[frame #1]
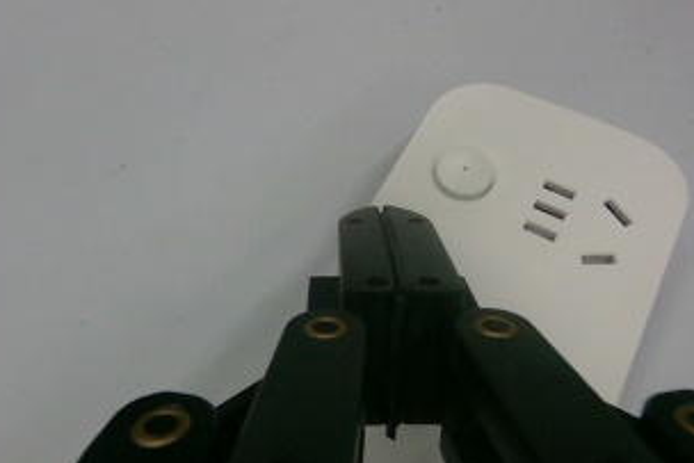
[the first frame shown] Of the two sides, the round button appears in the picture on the right.
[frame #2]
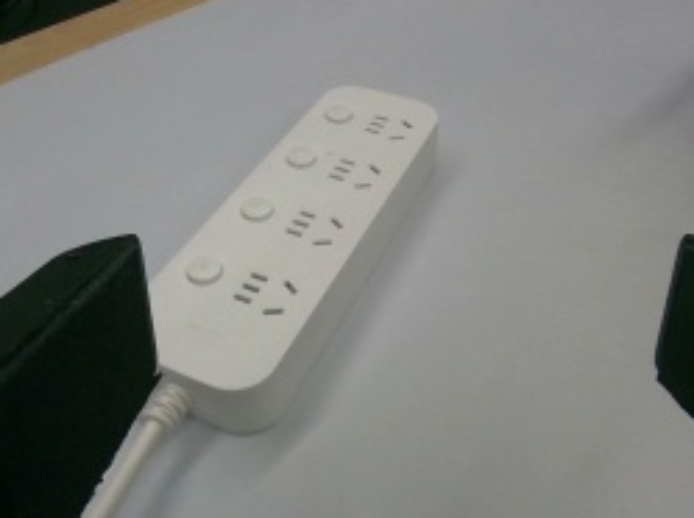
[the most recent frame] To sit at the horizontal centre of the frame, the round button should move right.
